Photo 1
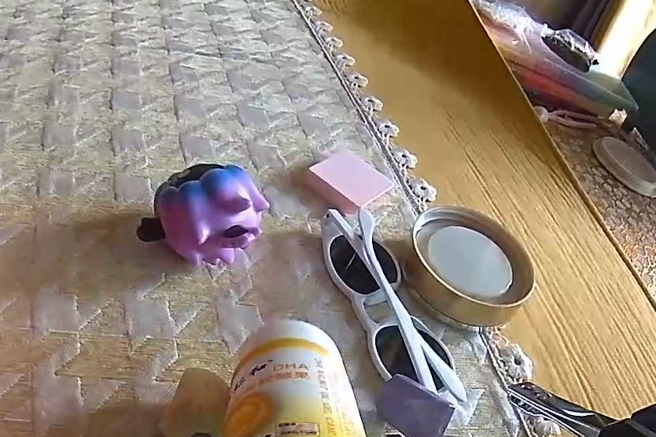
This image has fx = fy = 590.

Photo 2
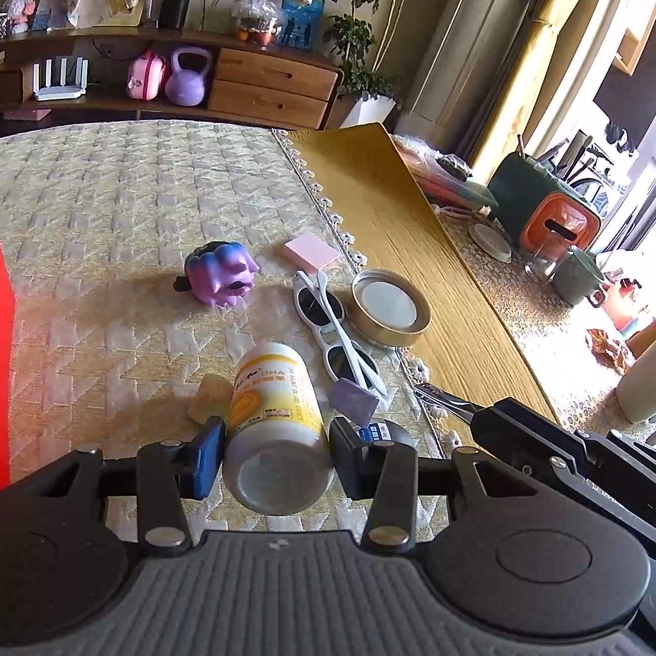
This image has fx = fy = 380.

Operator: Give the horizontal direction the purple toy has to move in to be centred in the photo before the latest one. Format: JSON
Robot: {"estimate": "right"}
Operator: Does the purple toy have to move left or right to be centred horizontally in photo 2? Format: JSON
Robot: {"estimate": "right"}
